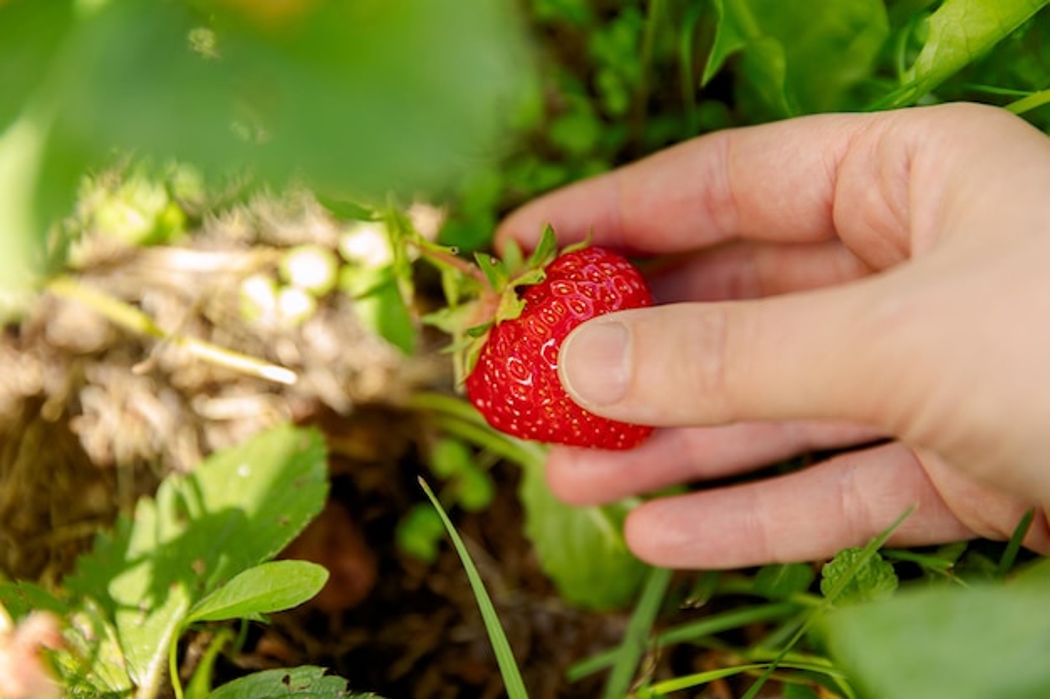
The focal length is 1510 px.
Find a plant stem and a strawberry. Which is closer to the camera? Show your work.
Plant stem: pixel (161, 334), depth ≈ 31.1 cm
Strawberry: pixel (539, 342), depth ≈ 25.8 cm
Compare the depths: 25.8 < 31.1
Answer: strawberry
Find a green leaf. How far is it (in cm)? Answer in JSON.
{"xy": [200, 537], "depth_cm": 27.7}
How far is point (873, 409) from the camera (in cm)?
22.4
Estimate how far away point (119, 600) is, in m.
0.271
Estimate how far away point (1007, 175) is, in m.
0.225
